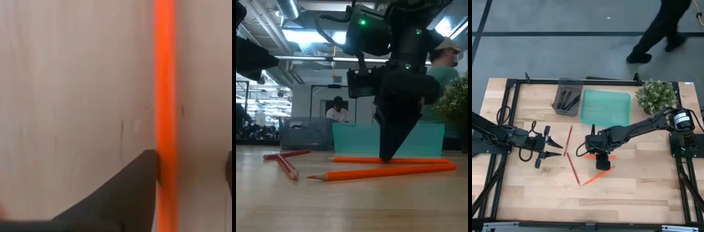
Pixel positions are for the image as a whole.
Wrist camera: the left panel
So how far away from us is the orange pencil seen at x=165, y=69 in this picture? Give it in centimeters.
The camera is 10 cm from the orange pencil seen at x=165, y=69.

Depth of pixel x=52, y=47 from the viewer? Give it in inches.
Somewhere near 5 in.

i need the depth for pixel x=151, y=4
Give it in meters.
It's roughly 0.10 m from the lens.

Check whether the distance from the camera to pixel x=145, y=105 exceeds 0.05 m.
yes

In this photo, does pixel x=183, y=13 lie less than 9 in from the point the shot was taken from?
yes

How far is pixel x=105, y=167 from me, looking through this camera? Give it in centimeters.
The camera is 12 cm from pixel x=105, y=167.

